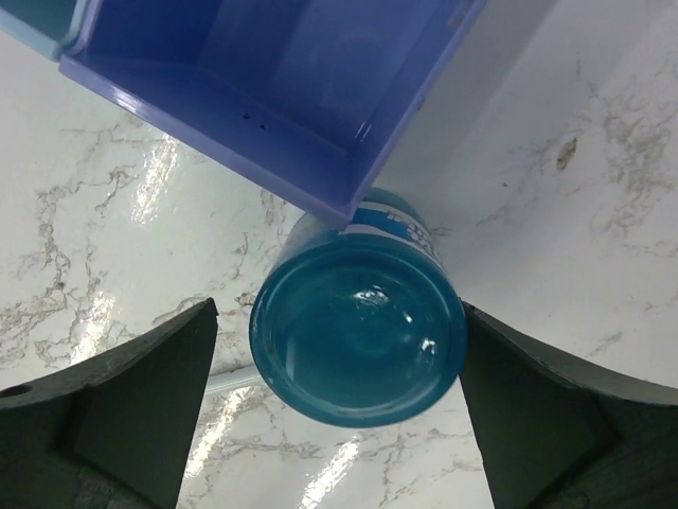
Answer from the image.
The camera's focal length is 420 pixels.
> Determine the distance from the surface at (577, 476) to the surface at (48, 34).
The straight-line distance between the surface at (577, 476) and the surface at (48, 34) is 13.8 cm.
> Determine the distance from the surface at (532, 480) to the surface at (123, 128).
The straight-line distance between the surface at (532, 480) and the surface at (123, 128) is 18.7 cm.
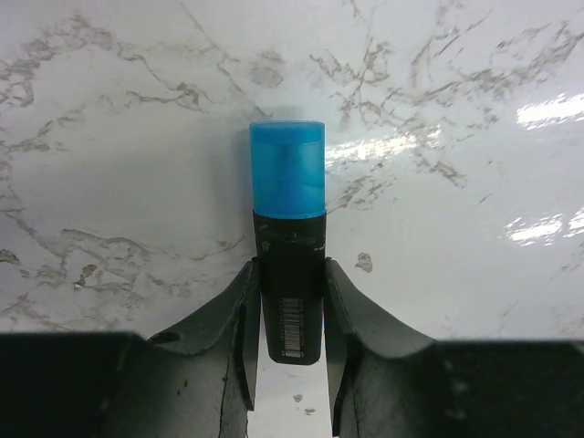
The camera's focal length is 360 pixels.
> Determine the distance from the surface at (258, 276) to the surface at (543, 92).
The straight-line distance between the surface at (258, 276) and the surface at (543, 92) is 14.0 cm.
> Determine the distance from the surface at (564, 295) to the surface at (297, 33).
The straight-line distance between the surface at (564, 295) and the surface at (297, 33) is 19.2 cm.
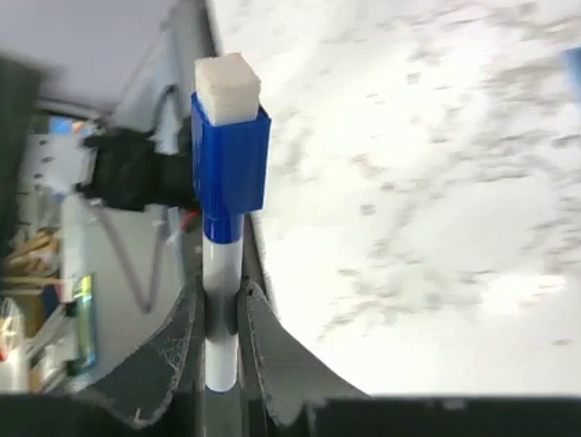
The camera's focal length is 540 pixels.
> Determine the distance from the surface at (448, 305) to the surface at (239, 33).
The straight-line distance between the surface at (448, 305) and the surface at (239, 33) is 41.1 cm.
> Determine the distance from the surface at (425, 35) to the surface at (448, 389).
The straight-line distance between the surface at (425, 35) and the surface at (448, 389) is 25.2 cm.
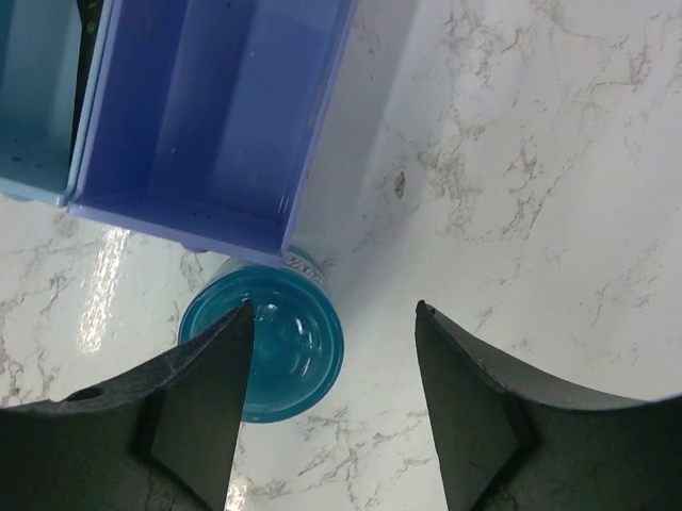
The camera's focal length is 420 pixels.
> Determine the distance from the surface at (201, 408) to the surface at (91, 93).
The straight-line distance between the surface at (201, 408) and the surface at (91, 93) is 11.2 cm.
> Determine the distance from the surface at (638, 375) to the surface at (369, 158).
The straight-line distance between the surface at (638, 375) and the surface at (369, 158) is 22.0 cm.
